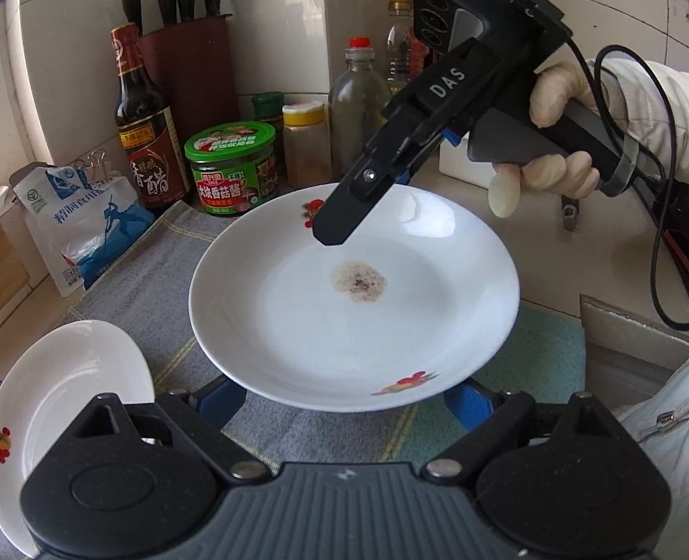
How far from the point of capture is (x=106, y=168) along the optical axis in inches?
11.40

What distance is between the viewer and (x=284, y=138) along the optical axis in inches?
13.96

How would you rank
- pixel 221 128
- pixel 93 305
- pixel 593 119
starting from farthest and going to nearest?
pixel 221 128, pixel 93 305, pixel 593 119

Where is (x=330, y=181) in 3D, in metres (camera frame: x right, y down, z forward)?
(-0.016, -0.115, 0.379)

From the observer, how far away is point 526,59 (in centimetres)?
13.9

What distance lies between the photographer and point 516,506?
1.72 inches

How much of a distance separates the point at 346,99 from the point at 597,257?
30.1 cm

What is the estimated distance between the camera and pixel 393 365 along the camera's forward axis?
0.505 feet

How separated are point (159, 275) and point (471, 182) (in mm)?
360

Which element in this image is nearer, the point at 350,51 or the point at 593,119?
the point at 593,119

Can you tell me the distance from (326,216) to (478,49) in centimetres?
11.0

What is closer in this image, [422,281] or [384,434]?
[384,434]

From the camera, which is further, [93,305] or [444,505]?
[93,305]

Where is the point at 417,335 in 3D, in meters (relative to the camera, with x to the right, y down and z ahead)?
(0.037, 0.028, 0.165)

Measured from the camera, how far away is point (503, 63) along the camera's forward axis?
126mm

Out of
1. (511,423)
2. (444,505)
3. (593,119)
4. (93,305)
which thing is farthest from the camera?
(93,305)

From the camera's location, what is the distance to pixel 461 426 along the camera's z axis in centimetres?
16.5

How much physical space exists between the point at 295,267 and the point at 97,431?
149 millimetres

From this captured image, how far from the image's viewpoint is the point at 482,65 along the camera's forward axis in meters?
0.12

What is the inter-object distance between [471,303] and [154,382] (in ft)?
0.68

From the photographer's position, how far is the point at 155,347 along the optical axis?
215 millimetres

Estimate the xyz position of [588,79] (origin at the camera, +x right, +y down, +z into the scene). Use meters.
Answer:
(0.146, -0.123, 0.133)

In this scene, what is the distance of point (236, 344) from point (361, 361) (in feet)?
0.19
